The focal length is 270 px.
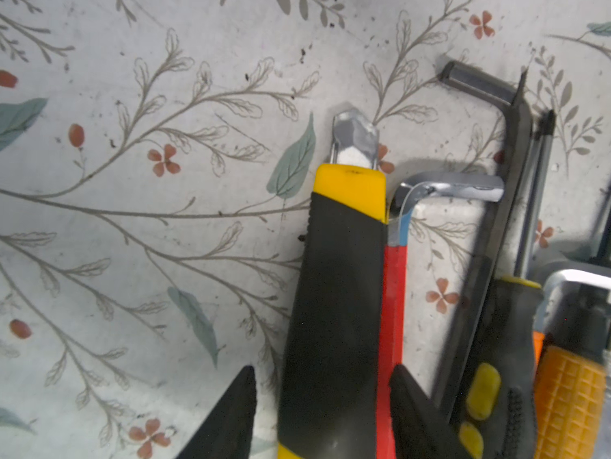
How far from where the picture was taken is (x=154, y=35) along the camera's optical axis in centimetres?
11.1

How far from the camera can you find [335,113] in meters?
0.12

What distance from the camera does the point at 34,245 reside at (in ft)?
0.36

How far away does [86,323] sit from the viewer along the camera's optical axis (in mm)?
112

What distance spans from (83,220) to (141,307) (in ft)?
0.12

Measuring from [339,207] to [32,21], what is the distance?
13.3 cm

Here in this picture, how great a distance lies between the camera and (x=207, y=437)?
67mm

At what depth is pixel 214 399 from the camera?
0.12m

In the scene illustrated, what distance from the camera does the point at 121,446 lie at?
11.4 cm

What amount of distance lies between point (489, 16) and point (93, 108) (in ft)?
0.56

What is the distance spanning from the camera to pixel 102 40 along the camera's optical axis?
0.11 metres

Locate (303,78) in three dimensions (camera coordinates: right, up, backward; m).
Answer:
(0.000, 0.059, -0.114)

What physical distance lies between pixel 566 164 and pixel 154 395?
204mm

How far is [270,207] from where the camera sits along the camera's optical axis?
11.5 centimetres

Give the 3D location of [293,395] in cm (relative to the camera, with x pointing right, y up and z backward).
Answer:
(-0.4, -5.7, -10.2)

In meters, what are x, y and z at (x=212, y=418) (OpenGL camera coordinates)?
(-0.024, -0.045, -0.072)

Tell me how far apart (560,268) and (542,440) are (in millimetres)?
66
